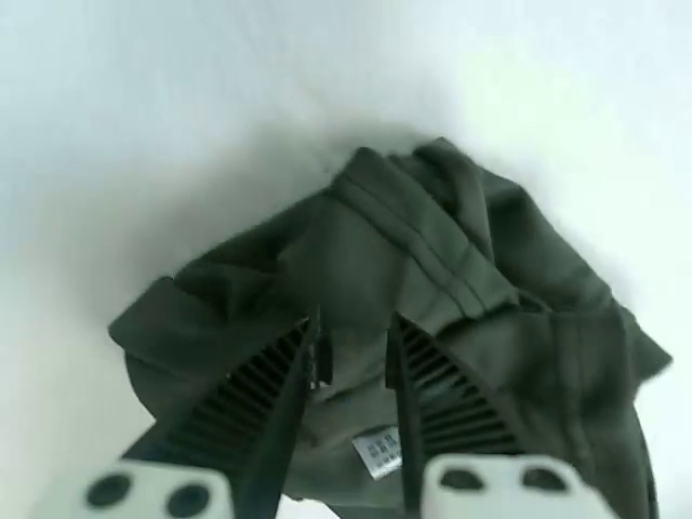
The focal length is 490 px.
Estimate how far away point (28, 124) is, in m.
0.168
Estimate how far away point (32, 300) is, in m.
0.182
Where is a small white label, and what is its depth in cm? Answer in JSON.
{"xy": [378, 449], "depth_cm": 15.8}
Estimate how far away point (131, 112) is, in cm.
17.0
